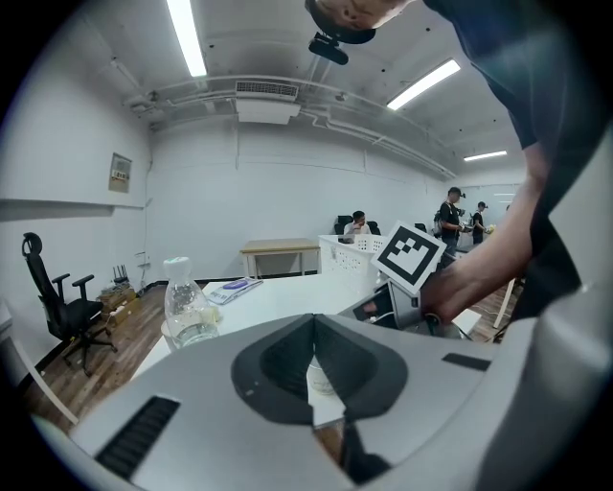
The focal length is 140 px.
<question>Is the point at <214, 287> or is the point at <248, 133> the farther one from the camera?
1) the point at <214, 287>
2) the point at <248, 133></question>
<answer>2)</answer>
<question>Estimate the distance that separates the point at <291, 216> and the point at <248, 133>.
1) 0.83 m
2) 8.08 m
3) 3.78 m
4) 1.77 m</question>
<answer>4)</answer>
<question>Please tell me whether the point at <360, 153> or the point at <257, 196> is farther from the camera.
1) the point at <257, 196>
2) the point at <360, 153></question>
<answer>2)</answer>
